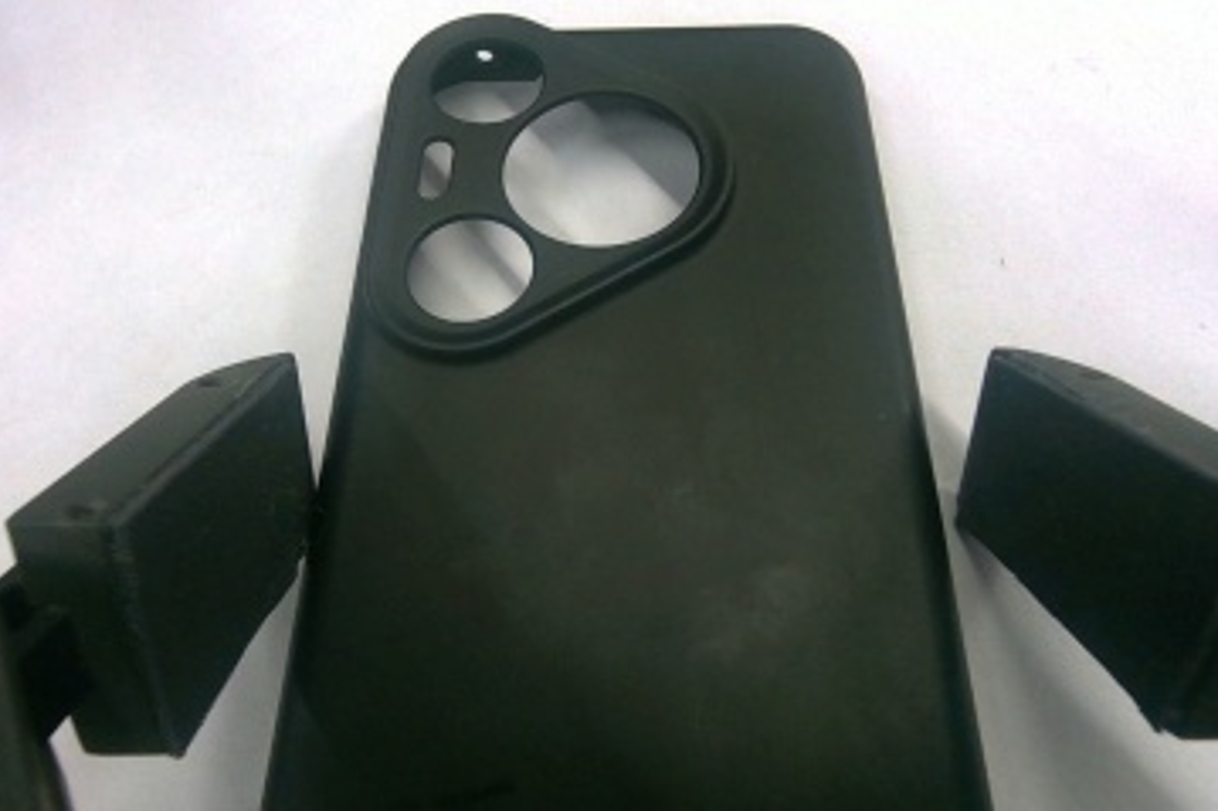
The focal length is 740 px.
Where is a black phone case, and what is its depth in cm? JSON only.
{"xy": [629, 615], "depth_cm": 8.3}
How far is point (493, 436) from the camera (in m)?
0.09
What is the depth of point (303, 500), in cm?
8.9
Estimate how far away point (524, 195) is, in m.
0.12
